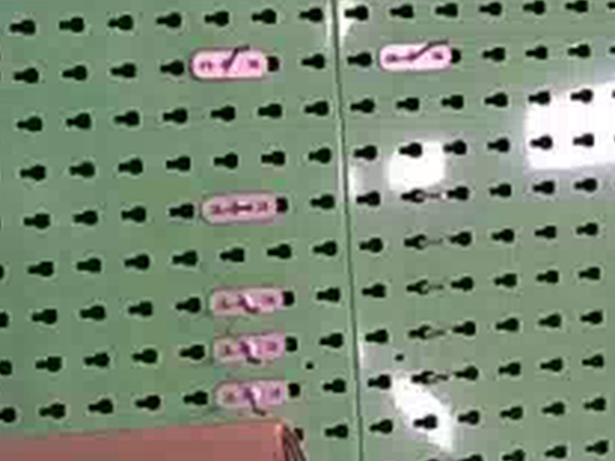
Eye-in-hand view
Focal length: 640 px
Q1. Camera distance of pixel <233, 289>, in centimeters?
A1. approximately 71.0 centimeters

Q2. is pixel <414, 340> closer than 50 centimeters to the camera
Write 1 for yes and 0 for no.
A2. 0

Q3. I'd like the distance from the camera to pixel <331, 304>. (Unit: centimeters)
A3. approximately 72.7 centimeters

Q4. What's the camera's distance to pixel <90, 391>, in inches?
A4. approximately 27.2 inches

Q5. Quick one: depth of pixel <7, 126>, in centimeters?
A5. approximately 67.0 centimeters

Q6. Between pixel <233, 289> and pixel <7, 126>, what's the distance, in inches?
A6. approximately 11.8 inches

